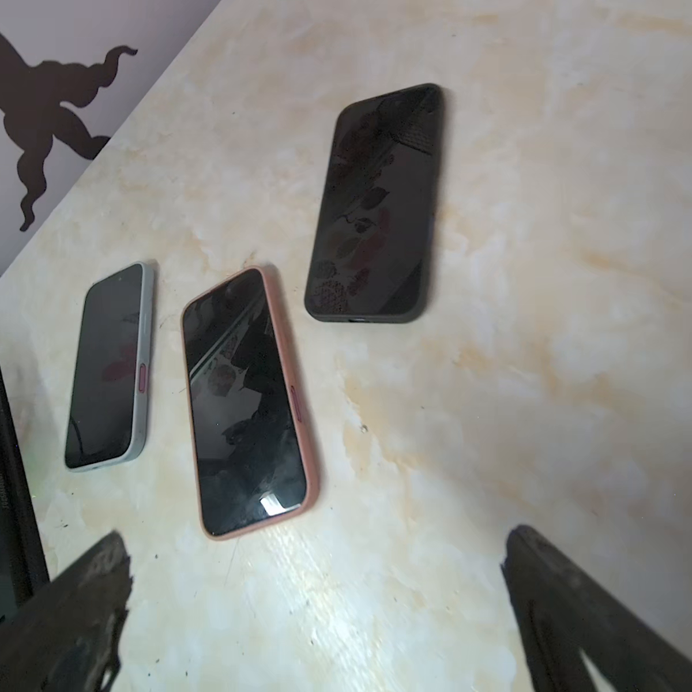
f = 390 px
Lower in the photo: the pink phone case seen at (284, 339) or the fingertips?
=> the fingertips
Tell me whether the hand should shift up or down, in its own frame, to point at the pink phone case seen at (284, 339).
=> down
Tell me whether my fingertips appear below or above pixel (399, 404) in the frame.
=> below
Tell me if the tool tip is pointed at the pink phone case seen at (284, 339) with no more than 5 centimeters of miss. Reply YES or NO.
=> YES
